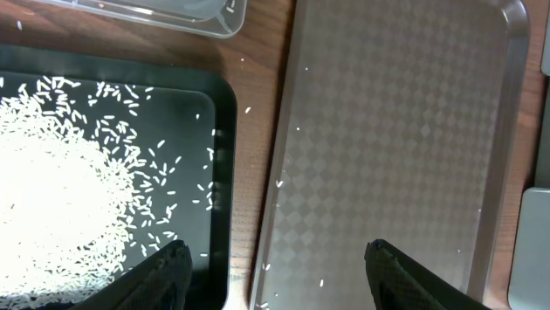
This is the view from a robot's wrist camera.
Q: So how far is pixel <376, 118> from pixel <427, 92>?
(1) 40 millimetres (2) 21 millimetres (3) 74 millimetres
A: 3
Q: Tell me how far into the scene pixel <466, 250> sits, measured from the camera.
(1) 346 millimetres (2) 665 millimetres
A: 1
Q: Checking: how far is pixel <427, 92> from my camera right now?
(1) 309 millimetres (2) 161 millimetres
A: 1
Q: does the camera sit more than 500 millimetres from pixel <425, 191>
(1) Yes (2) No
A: 2
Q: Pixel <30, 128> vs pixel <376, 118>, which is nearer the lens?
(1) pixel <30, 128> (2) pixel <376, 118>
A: 1
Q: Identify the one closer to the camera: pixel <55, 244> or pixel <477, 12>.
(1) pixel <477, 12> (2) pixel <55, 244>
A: 2
